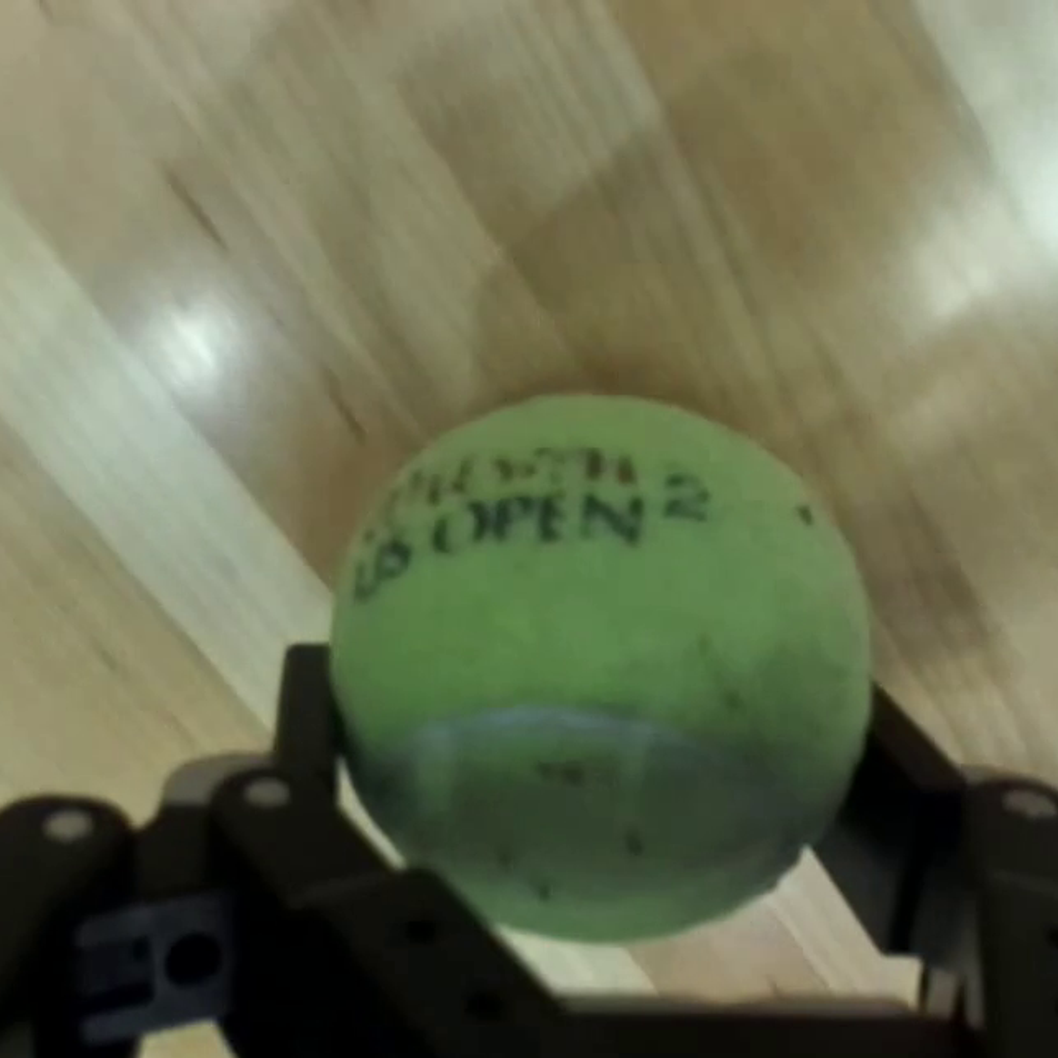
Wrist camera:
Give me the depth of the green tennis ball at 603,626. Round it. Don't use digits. twelve centimetres
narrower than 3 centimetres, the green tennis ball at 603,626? no
